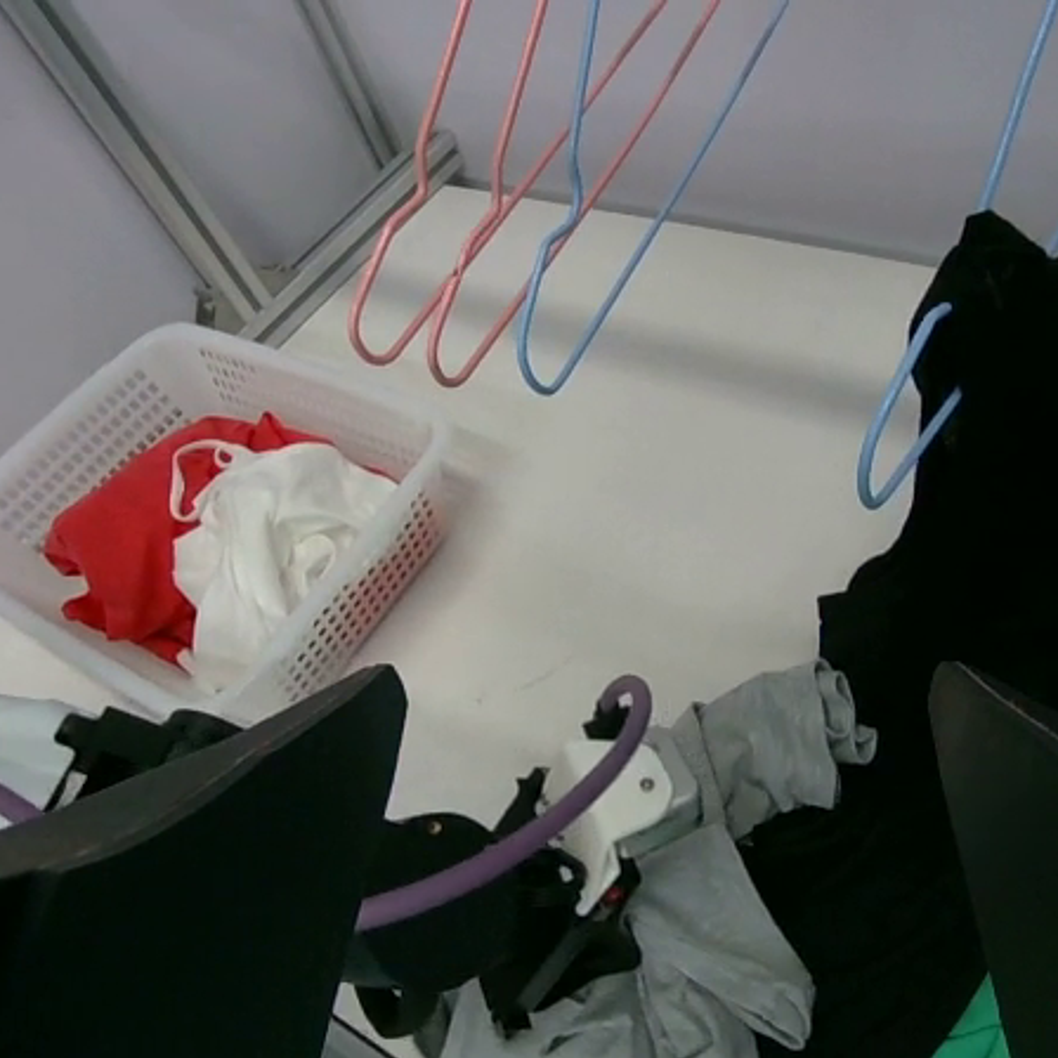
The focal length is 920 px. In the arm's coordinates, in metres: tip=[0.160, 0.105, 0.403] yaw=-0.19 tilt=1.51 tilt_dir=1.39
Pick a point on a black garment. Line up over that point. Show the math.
Black garment: at (1042, 565)
Spot straight below the gripper: (809, 1052)
Offset right in the image ≈ 0.150 m
Offset up in the image ≈ 0.226 m
Image right, in the arm's axes = (cos(yaw), sin(yaw)) = (cos(-0.19), sin(-0.19)) = (0.982, -0.189)
Image up, in the arm's axes = (-sin(yaw), cos(yaw)) = (0.189, 0.982)
Move = offset right × image right + offset up × image up = 0.150 × (0.982, -0.189) + 0.226 × (0.189, 0.982) = (0.190, 0.194) m
New position = tip + move = (0.160, 0.105) + (0.190, 0.194) = (0.350, 0.299) m
Length of the move = √(0.190² + 0.194²) = 0.272 m
Already lined up (within 0.02 m)? 0.272 ≥ 0.02, so no
